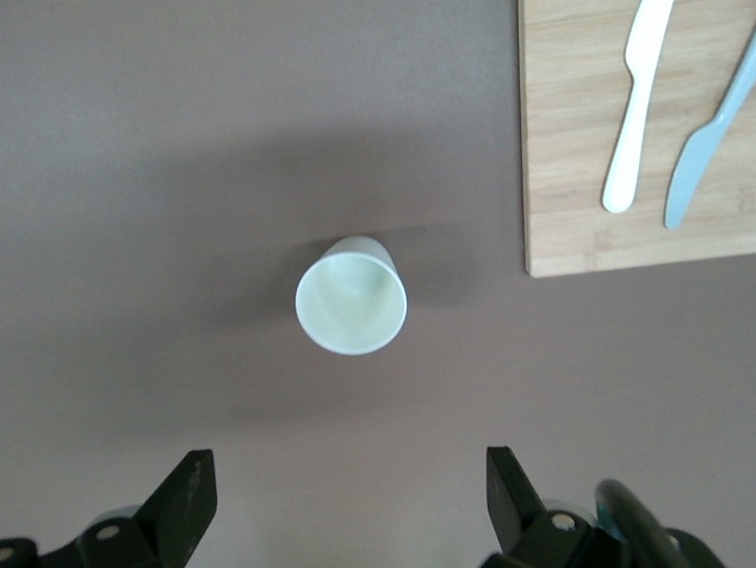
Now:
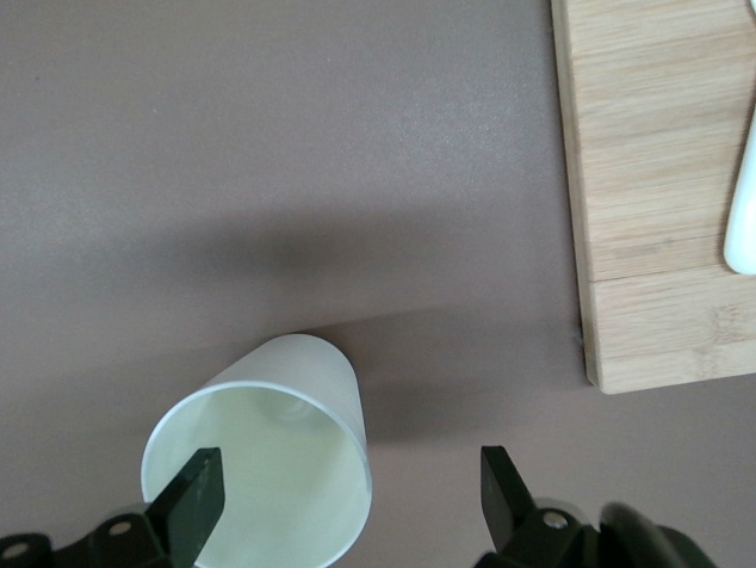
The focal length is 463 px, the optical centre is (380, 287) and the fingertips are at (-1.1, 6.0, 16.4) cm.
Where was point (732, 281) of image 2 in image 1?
[607, 215]
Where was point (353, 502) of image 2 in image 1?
[396, 315]
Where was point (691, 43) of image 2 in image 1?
[593, 80]
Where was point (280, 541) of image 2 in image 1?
[358, 335]
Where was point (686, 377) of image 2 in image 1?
[579, 269]
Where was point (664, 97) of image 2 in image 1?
[576, 109]
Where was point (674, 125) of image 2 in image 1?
[580, 126]
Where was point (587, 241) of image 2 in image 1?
[528, 189]
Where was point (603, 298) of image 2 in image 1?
[535, 223]
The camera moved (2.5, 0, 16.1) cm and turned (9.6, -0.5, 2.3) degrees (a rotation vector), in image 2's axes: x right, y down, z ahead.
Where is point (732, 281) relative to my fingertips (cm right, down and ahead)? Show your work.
Match in image 1: (607, 215)
Lens distortion: small
Without the rotation = (607, 215) rotated by (-9.6, 0.5, -2.3) degrees = (607, 284)
Parallax in x = 607 - 732 = -125 px
Pixels from centre = 607 - 380 = 227 px
Depth = (focal length × move right - pixels from centre × move ahead) / parallax = (463 × 2.5 - 227 × 16.1) / (-125) = (1157.5 - 3654.7) / (-125) = -2497.2 / (-125) = 20.0 cm
Right of the camera ≈ 15.4 cm
Down from the camera ≈ -0.3 cm
From the fingertips = (right, down, depth) - fingertips = (15.4, -0.3, 20.0) - (-1.1, 6.0, 16.4) = (16.5, -6.3, 3.6) cm
Would the fingertips close on that exact spot? no
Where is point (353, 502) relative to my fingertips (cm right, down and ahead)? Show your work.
Match in image 1: (396, 315)
Lens distortion: small
Without the rotation = (396, 315) rotated by (-9.6, 0.5, -2.3) degrees = (403, 394)
Parallax in y = 394 - 502 = -108 px
Pixels from centre = 394 - 287 = 107 px
Depth = (focal length × move down - pixels from centre × move ahead) / parallax = (463 × 0 - 107 × 16.1) / (-108) = (0 - 1722.7) / (-108) = -1722.7 / (-108) = 16.0 cm
Right of the camera = (x - centre x) × depth / focal length = (353 - 380) × 16.0 / 463 = -0.9 cm
Down from the camera = (y - centre y) × depth / focal length = (502 - 287) × 16.0 / 463 = 7.4 cm
From the fingertips = (right, down, depth) - fingertips = (-0.9, 7.4, 16.0) - (-1.1, 6.0, 16.4) = (0.2, 1.4, -0.4) cm
Would the fingertips close on that exact spot? maybe
